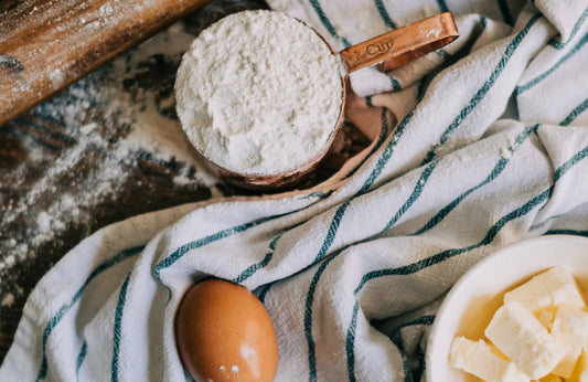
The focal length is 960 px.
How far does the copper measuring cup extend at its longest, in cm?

A ruler laid along the copper measuring cup would read about 12.8 centimeters.

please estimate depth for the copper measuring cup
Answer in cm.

The copper measuring cup is at a depth of 45.5 centimeters.

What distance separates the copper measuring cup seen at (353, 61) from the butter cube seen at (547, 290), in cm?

Measured in 3D, the distance from the copper measuring cup seen at (353, 61) to the butter cube seen at (547, 290) is 13.9 centimeters.

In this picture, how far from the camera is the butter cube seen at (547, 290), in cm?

From the viewpoint of this photo, the butter cube seen at (547, 290) is 43.1 centimeters away.

